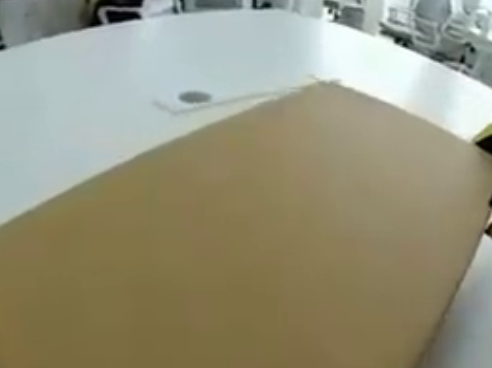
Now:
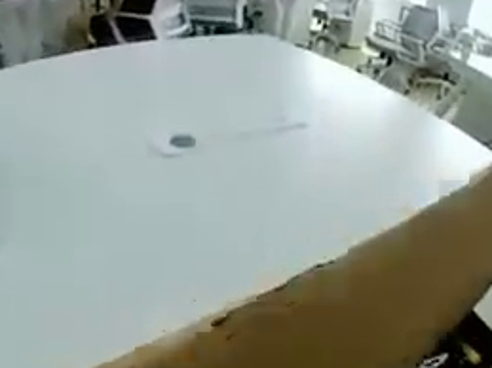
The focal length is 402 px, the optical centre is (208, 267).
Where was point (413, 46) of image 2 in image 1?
[427, 29]
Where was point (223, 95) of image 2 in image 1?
[238, 57]
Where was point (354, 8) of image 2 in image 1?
out of view
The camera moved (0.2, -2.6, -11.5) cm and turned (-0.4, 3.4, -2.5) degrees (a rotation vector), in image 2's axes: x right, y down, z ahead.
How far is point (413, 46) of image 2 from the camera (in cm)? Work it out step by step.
In image 1: (427, 29)
Lens distortion: too large to triangulate
Estimated depth: about 327.2 cm
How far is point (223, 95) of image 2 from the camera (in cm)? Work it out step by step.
In image 1: (238, 57)
Lens distortion: too large to triangulate
Estimated depth: about 73.7 cm
